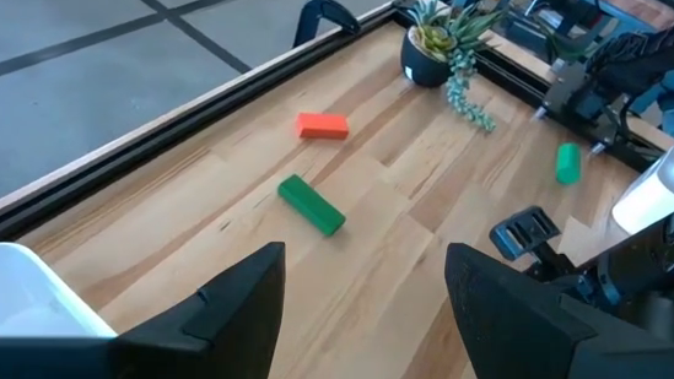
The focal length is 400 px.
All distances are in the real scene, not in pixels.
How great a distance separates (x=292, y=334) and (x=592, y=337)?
1.006 ft

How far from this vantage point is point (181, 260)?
352 mm

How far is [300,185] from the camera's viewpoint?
423 millimetres

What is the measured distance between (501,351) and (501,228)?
28.9 centimetres

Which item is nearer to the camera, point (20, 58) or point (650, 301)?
point (650, 301)

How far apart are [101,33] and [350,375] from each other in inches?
80.02

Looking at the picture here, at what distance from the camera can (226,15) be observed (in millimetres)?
2180

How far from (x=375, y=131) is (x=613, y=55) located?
38.3 centimetres

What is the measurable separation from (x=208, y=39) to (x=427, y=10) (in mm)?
1677

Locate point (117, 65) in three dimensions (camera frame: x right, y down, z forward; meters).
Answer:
(-0.948, -0.535, 1.707)

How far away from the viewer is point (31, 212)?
1.067 ft

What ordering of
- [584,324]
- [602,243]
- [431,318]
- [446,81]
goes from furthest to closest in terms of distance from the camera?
[446,81] → [602,243] → [431,318] → [584,324]

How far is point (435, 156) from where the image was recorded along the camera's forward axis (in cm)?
53.6

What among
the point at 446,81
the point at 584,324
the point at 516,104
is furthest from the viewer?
the point at 516,104

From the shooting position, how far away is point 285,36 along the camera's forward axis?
221.1 centimetres

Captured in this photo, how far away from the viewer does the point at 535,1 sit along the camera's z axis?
254.4 centimetres

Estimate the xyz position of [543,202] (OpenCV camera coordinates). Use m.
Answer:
(0.279, 0.018, 0.535)

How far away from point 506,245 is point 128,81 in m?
1.749

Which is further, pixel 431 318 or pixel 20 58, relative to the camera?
pixel 20 58

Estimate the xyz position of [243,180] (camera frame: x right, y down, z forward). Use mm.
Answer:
(-99, -9, 424)

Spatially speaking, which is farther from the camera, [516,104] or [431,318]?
[516,104]

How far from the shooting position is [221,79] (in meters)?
1.835

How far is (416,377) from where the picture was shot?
1.127 feet
